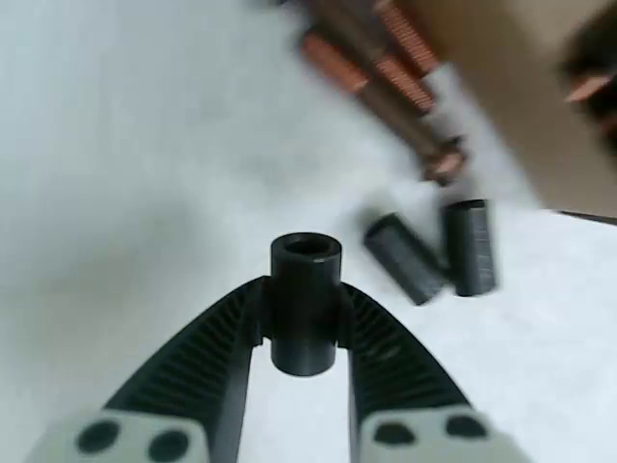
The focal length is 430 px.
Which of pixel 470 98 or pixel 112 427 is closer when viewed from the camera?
pixel 112 427

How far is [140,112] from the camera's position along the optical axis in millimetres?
162

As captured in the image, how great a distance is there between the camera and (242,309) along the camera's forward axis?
0.11 metres

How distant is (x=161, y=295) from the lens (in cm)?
17.5

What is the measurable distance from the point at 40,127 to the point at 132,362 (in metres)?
0.10

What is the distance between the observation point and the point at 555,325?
18.1 centimetres

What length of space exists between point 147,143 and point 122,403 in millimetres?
109

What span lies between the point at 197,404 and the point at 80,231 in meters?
0.12

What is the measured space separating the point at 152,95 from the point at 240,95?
0.106 feet

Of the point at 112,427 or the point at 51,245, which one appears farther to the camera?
the point at 51,245

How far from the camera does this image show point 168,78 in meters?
0.16

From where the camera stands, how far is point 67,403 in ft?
0.59

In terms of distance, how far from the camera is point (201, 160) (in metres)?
0.17

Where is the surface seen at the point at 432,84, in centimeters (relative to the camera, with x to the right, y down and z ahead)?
(4.3, -5.5, 16.1)

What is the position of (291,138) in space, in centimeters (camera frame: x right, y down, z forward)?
(-1.0, -3.5, 16.5)

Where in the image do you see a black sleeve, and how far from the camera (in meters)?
(306, 265), 0.114 meters

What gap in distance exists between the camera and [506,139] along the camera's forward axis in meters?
0.17

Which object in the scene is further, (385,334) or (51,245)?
(51,245)
